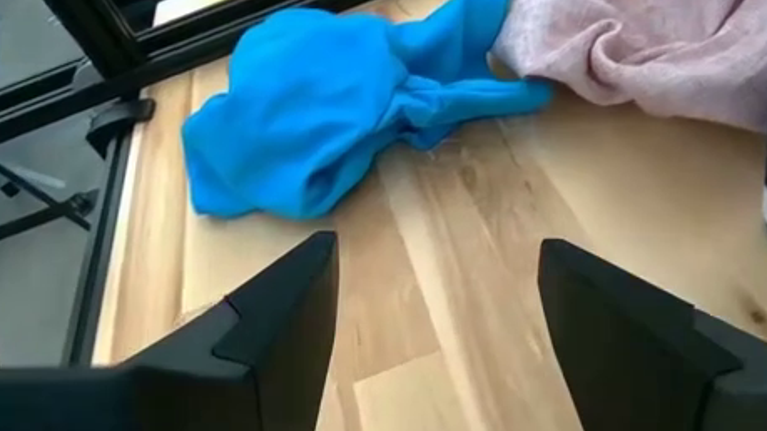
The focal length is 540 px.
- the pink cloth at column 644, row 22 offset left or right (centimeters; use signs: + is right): 14.8
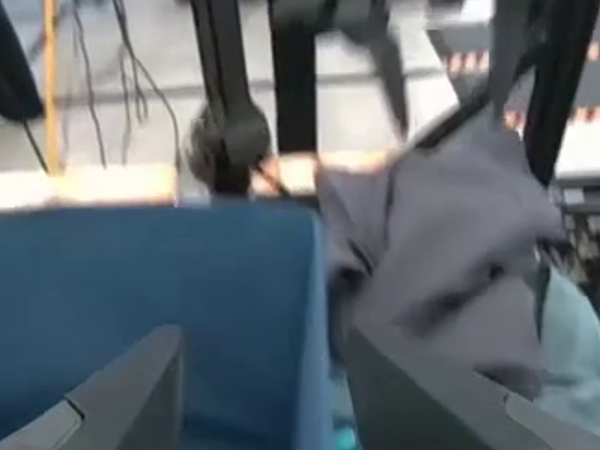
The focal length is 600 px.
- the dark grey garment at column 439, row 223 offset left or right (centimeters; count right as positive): 18.2
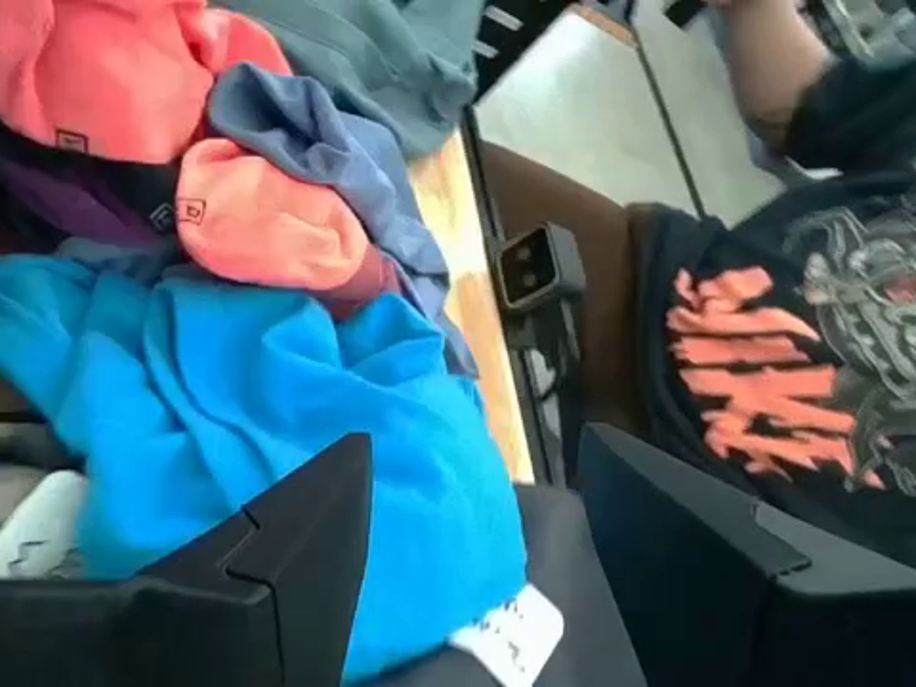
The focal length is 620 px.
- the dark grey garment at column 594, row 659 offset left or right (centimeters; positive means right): 5.4
